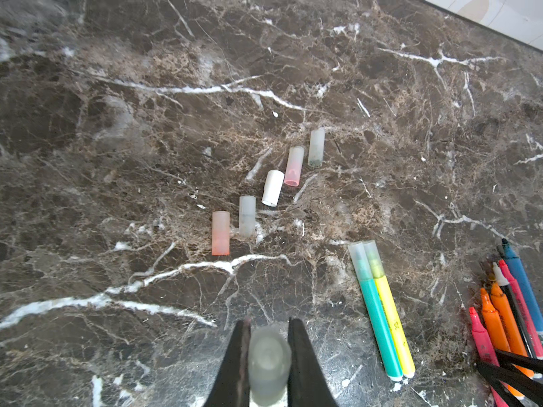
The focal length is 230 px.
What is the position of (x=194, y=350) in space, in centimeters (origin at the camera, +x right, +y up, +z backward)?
(-6.4, -11.4, -18.9)

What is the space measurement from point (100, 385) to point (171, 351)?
0.05m

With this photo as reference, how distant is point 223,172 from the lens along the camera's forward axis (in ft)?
0.72

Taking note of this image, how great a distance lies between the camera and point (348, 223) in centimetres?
25.4

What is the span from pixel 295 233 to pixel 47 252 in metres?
0.20

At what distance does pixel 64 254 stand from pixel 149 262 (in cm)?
6.0

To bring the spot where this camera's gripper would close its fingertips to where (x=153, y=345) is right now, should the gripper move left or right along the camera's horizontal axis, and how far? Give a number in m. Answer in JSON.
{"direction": "left", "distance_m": 0.093}

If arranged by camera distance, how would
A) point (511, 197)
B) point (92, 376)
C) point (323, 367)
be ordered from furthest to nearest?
1. point (511, 197)
2. point (323, 367)
3. point (92, 376)

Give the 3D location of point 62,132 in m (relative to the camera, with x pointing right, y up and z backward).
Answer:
(-0.170, 0.055, -0.183)

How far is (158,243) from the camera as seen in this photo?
0.631 ft

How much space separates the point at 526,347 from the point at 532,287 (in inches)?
3.42

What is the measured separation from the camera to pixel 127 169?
0.19m

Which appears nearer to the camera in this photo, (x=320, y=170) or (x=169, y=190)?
(x=169, y=190)

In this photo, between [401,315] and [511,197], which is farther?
[511,197]

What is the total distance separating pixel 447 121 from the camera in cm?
33.0

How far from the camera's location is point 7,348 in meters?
0.15

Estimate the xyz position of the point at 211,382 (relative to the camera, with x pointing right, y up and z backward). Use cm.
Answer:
(-5.0, -14.0, -18.9)

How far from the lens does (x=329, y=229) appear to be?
0.24 meters

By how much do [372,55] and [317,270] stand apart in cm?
27.1

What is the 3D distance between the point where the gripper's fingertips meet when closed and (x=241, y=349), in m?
0.03

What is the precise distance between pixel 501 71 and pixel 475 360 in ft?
1.40

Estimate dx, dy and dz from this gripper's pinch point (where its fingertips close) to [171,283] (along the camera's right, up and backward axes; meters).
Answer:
(-0.083, -0.012, -0.096)

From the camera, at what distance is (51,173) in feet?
0.58

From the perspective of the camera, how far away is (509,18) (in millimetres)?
423

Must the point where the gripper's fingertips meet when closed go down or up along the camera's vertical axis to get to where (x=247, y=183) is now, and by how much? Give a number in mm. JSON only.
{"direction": "up", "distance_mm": 68}

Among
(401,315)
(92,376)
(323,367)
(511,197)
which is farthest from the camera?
(511,197)

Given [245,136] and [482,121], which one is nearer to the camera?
[245,136]
